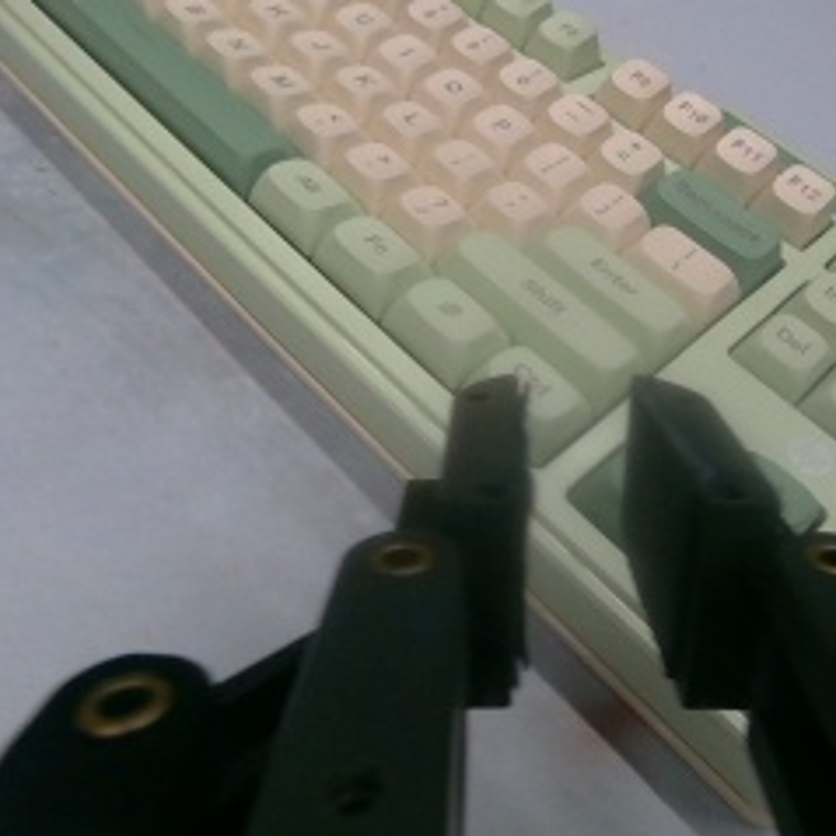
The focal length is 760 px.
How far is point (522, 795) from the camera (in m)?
0.133
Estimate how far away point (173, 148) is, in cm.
18.0
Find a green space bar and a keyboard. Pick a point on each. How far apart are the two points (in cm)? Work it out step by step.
Green space bar: at (187, 96), depth ≈ 18.2 cm
Keyboard: at (470, 204), depth ≈ 18.3 cm
Gap across the image ≈ 7.3 cm
Depth gap = 18.3 − 18.2 = 0.1 cm
Distance = √(gap across the image² + depth gap²) = √(7.3² + 0.1²) = 7.3 cm
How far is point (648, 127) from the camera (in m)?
0.213
